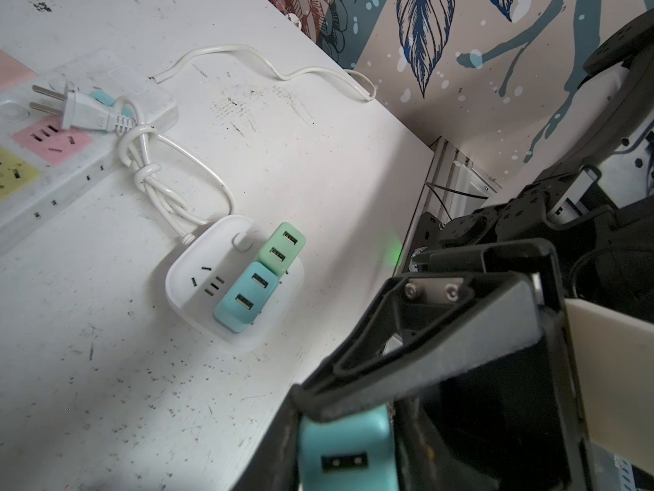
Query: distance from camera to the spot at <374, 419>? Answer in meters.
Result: 0.073 m
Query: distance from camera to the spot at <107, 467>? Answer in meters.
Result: 0.200 m
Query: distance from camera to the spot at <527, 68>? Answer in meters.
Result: 0.403 m
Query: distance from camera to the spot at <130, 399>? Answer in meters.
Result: 0.217 m
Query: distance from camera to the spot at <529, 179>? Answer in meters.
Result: 0.255 m
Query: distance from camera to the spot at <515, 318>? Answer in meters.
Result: 0.085 m
